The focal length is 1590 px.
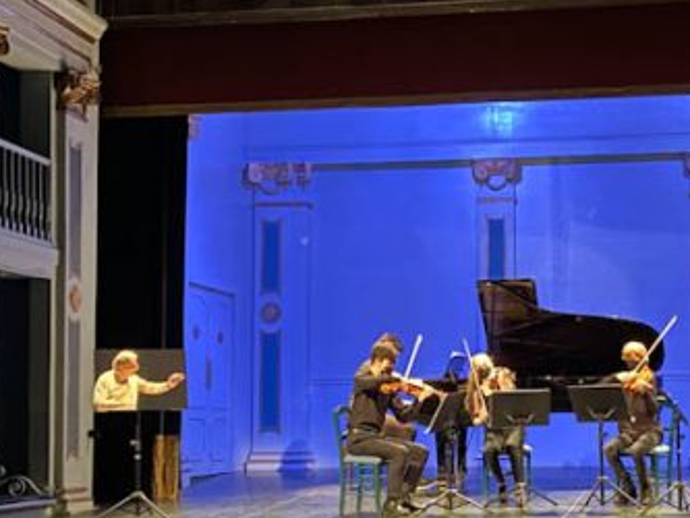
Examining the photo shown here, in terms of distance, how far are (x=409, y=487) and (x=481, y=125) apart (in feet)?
20.1

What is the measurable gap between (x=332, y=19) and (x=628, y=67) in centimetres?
199

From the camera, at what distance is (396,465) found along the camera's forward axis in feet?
28.1

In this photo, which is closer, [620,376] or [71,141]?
[620,376]

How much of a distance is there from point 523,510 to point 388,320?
18.5ft

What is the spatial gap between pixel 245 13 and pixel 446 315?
186 inches

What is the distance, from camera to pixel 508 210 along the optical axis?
567 inches

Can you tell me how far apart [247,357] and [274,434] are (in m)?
0.74

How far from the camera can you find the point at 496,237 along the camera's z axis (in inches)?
569

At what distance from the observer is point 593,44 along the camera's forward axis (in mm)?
10055

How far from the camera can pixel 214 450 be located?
550 inches

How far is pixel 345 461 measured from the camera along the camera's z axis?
881 cm

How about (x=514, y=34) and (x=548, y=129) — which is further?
(x=548, y=129)

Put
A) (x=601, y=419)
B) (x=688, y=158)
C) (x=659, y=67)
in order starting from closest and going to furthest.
(x=601, y=419), (x=659, y=67), (x=688, y=158)

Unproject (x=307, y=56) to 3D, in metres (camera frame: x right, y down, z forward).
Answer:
(-0.25, -1.34, 10.57)

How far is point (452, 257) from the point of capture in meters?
14.5

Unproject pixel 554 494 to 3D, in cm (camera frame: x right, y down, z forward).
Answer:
(138, 156, 1046)

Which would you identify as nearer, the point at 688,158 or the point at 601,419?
the point at 601,419

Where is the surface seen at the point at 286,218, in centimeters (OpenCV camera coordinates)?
(-53, -37, 1472)

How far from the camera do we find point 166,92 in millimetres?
10792

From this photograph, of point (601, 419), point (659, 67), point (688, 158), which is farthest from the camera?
point (688, 158)

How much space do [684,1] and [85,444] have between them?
480 cm

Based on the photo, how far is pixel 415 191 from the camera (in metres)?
14.7
